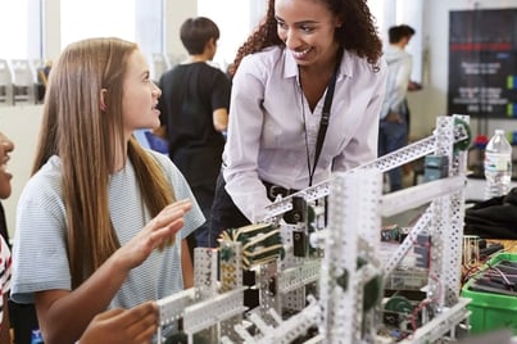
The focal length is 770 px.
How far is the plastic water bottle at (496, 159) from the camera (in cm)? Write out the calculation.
Edges: (498, 129), (497, 196)
True span ≈ 29.7 cm
Span in pixels = sqrt((498 - 497)^2 + (196 - 129)^2) = 67 px
Distance from the camera = focal length * true span / span in pixels = 770 * 29.7 / 67 = 341.3 cm
